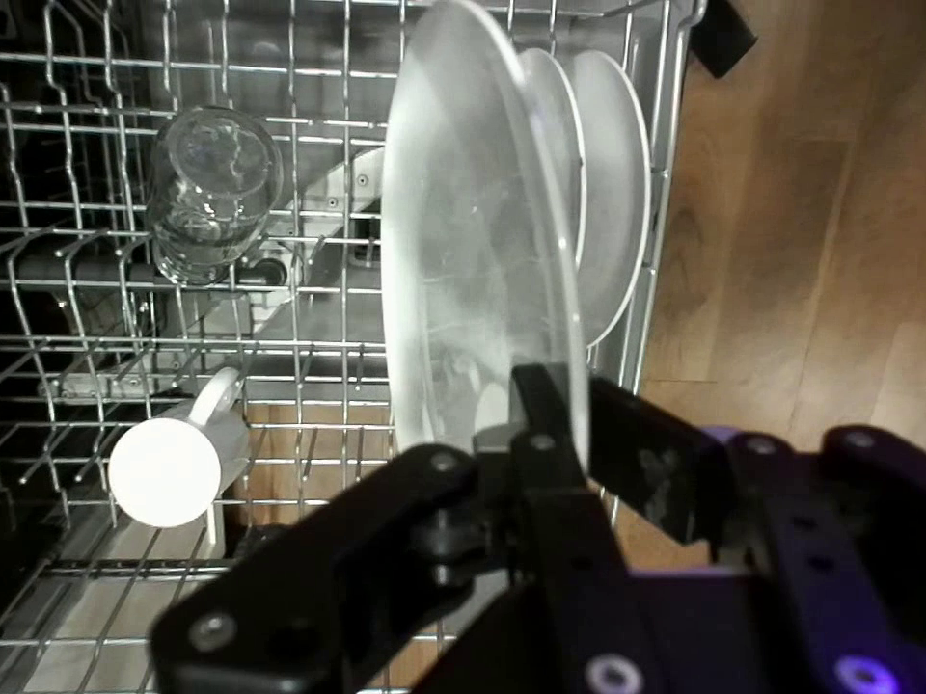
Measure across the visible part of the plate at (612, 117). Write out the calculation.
Physical span: about 15.9 cm
Opposite edges: (607, 56), (617, 319)
Span in pixels = sqrt((617 - 607)^2 + (319 - 56)^2) = 263 px
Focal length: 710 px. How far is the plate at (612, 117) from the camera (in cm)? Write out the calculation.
Distance = focal length * physical span / span in pixels = 710 * 15.9 / 263 = 42.9 cm
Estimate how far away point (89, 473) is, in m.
0.65
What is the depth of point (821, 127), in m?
1.15
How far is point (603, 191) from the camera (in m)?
0.42
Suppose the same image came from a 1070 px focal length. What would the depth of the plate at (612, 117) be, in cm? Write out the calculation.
Distance = focal length * physical span / span in pixels = 1070 * 15.9 / 263 = 64.7 cm
